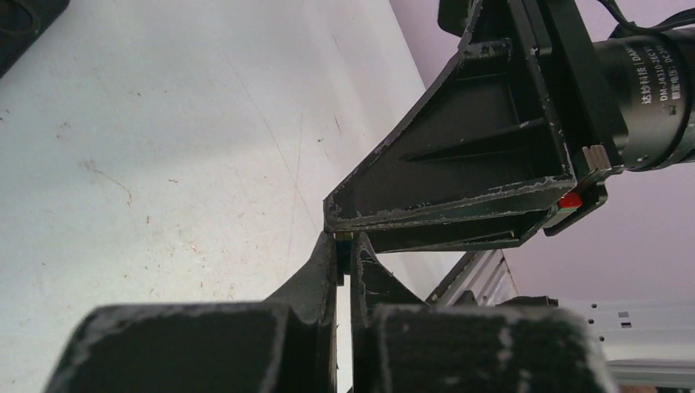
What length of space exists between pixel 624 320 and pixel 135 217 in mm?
453

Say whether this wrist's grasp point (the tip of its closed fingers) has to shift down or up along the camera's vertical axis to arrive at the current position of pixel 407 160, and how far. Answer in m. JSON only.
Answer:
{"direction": "up", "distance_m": 0.032}

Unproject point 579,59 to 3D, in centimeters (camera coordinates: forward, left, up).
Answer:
(12.2, -8.1, 4.8)

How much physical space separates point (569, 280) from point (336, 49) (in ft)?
1.98

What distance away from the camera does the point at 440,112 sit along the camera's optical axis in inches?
5.26

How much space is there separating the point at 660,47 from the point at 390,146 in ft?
0.36

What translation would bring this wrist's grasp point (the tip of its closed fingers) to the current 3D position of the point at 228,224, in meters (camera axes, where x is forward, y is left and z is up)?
(0.153, 0.103, -0.005)

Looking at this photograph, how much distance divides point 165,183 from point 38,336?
0.399 ft

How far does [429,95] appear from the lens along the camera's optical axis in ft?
0.43

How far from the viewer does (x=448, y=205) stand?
11.6cm

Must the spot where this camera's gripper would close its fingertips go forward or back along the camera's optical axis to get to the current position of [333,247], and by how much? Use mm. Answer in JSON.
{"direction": "back", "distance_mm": 26}

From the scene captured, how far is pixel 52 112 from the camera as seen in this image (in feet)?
0.76

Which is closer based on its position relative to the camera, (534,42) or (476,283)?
(534,42)

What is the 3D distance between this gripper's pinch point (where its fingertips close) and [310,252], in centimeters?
21.8

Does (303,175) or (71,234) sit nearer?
(71,234)

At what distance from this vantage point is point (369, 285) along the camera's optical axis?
0.09 metres

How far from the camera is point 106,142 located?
0.25 meters

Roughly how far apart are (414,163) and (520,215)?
2.44 inches

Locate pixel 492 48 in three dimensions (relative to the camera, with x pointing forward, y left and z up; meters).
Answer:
(0.131, -0.053, 0.056)

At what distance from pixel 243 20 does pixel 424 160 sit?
35.0cm

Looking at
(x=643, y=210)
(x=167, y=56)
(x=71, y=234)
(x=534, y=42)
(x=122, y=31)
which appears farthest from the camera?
(x=643, y=210)

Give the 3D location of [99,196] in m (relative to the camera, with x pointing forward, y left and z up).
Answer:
(0.237, 0.170, 0.001)

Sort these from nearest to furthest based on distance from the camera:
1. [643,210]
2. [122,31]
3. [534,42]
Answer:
1. [534,42]
2. [122,31]
3. [643,210]

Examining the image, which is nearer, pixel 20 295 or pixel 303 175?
pixel 20 295

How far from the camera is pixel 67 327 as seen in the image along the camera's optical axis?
20.6 cm

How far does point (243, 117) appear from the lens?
13.73 inches

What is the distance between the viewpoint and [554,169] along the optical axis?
108mm
